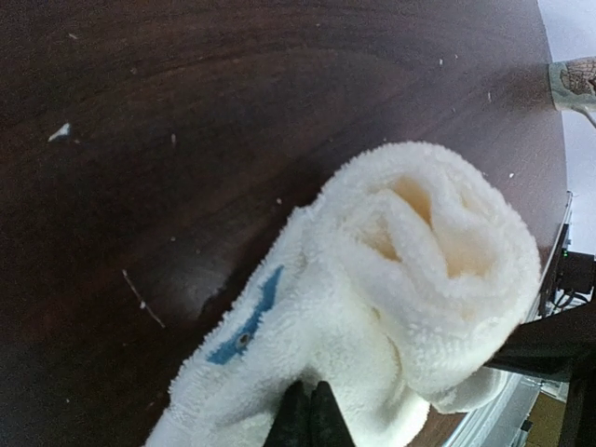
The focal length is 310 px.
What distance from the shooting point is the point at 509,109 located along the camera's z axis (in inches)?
7.91

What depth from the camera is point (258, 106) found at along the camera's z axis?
8.1 centimetres

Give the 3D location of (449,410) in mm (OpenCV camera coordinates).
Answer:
(63, 78, 114)

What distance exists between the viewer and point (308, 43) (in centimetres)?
8.7

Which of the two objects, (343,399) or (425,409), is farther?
(425,409)

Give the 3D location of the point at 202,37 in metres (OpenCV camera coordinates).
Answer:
(-0.027, -0.051, 0.068)

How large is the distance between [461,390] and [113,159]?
147 millimetres

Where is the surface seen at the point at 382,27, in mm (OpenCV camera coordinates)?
(31, -83, 106)

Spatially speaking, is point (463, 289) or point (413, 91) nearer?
point (463, 289)

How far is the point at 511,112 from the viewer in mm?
203

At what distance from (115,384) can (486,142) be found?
21.9 centimetres

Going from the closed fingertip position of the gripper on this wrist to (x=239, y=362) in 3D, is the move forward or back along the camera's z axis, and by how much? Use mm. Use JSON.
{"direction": "back", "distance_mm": 19}

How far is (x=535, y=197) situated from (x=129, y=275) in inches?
13.62

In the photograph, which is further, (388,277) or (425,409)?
(425,409)

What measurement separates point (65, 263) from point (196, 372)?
43 millimetres

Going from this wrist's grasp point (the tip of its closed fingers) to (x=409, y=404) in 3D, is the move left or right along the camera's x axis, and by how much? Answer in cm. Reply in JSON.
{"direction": "right", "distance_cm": 4.2}

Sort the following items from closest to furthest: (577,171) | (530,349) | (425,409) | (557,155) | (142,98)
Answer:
(142,98)
(530,349)
(425,409)
(557,155)
(577,171)

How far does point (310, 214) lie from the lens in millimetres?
89

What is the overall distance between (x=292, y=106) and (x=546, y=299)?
0.453m

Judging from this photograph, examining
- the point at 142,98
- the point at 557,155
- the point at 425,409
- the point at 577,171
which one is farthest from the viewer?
the point at 577,171

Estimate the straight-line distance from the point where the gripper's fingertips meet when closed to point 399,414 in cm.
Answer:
4.7

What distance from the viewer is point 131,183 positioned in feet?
0.210

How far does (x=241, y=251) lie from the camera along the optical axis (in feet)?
0.273

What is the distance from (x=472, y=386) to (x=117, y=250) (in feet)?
0.452

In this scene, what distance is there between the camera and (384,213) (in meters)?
0.082

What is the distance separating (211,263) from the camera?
0.078 m

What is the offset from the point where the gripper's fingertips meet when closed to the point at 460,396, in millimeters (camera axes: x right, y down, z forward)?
(65, 17, 17)
